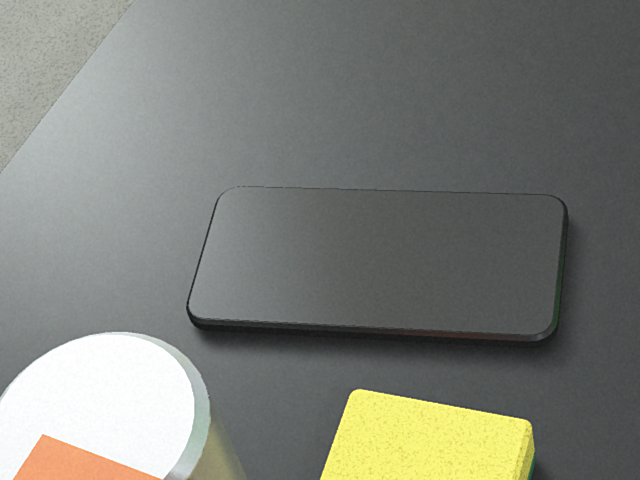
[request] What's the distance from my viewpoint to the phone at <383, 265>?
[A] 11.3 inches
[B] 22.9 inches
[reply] [B] 22.9 inches
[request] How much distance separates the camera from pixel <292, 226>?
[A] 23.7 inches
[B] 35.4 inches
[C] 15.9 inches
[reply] [A] 23.7 inches
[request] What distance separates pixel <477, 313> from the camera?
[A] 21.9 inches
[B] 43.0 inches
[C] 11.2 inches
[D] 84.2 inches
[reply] [A] 21.9 inches
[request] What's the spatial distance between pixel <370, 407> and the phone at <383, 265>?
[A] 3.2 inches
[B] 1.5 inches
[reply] [A] 3.2 inches
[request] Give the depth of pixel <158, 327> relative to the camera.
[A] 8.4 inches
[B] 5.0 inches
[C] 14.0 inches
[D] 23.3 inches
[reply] [D] 23.3 inches
